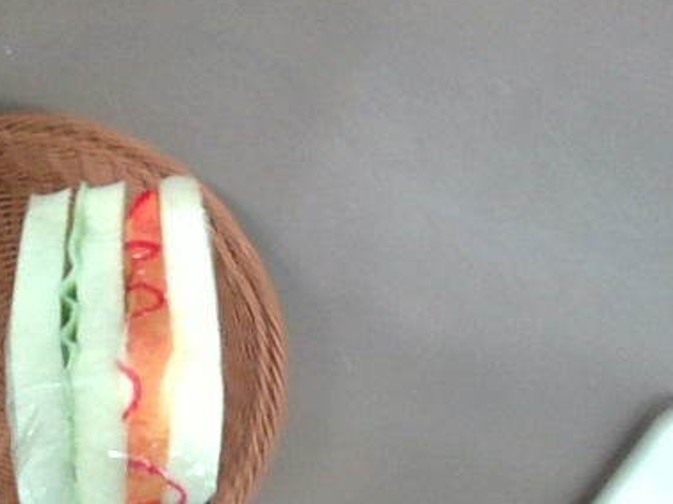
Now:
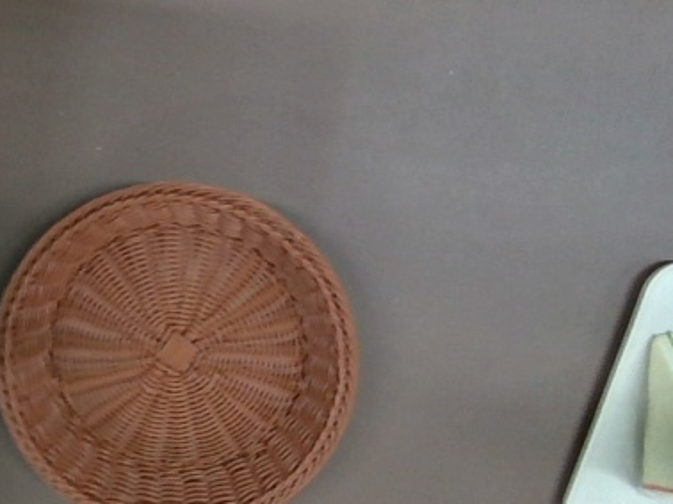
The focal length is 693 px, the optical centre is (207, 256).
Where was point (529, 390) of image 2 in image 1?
out of view
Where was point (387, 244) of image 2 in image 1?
[357, 288]
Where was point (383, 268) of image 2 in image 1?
[344, 316]
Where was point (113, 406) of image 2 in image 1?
out of view
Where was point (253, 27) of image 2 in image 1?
out of view
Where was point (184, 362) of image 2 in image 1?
hidden
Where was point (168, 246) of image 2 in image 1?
hidden
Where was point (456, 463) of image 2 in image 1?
out of view
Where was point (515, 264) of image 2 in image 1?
[509, 356]
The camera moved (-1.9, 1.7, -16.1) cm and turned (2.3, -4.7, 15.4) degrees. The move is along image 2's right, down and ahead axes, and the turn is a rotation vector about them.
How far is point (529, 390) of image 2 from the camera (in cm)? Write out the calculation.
Same point in image 1: out of view, so can't triangulate
Estimated depth ≈ 60.8 cm
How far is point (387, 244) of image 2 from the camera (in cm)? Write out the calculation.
Same point in image 1: (357, 288)
Lens distortion: small
With the camera's turn undone = (357, 288) rotated by (-2.3, 4.7, -15.4) degrees = (424, 267)
Disparity in x = 424 - 387 = 37 px
Pixels from centre = 424 - 207 = 217 px
Depth = (focal length * move right - pixels from centre * move ahead) / disparity = (693 * (-1.9) - 217 * (-16.1)) / 37 = (-1316.7 - (-3493.7)) / 37 = 2177 / 37 = 58.8 cm
